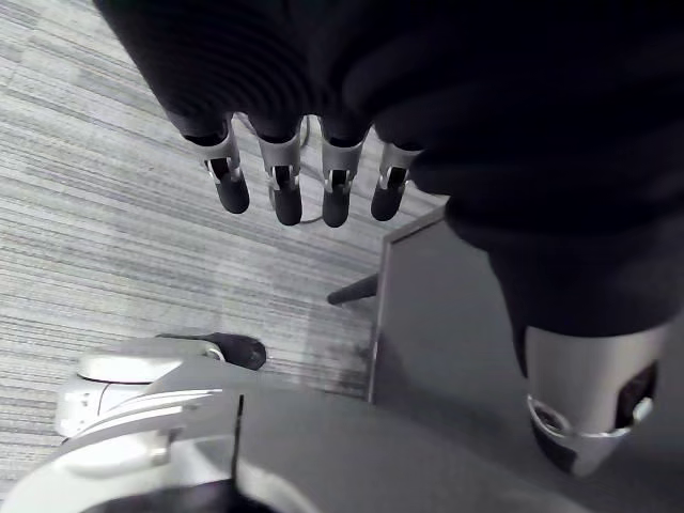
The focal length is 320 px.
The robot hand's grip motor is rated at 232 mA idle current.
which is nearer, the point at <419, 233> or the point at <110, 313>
The point at <419, 233>.

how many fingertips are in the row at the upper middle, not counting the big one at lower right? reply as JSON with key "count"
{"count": 4}

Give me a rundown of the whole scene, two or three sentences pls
A robot hand in a black ribbed covering hangs down from the top, with silver and black fingertips showing. Below it is a grey carpet with streaky lines, and a flat dark grey surface with a lighter edge sits at the lower right. White and grey robot body parts fill the bottom left.

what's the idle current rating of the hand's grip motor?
The grip motor's idle current is rated at 232 mA.

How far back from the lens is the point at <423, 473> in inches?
3.7 inches.

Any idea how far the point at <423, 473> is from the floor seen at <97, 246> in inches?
23.9 inches.

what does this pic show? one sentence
A wrist camera view of a black robot hand with silver-jointed fingertips over a streaky grey carpet, next to a flat grey surface and some white and grey robot parts.

